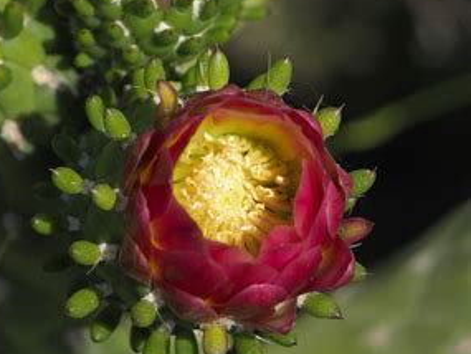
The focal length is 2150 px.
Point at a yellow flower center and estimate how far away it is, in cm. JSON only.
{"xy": [235, 187], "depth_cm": 32.1}
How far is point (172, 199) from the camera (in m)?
0.316
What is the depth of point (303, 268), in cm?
31.4
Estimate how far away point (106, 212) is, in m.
0.341
